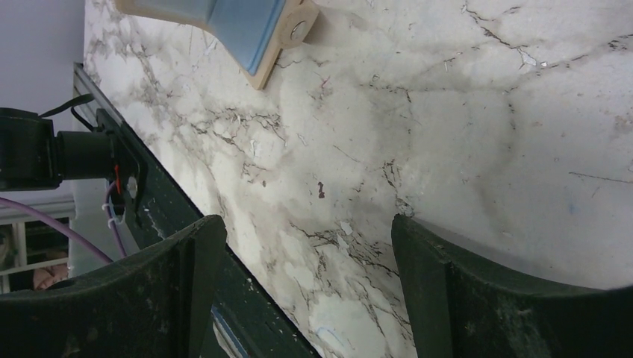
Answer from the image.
- the holder near column 247, row 27 lateral side relative to the gripper: Left.
- gripper approach offset of the holder near column 247, row 27: 12.5 cm.
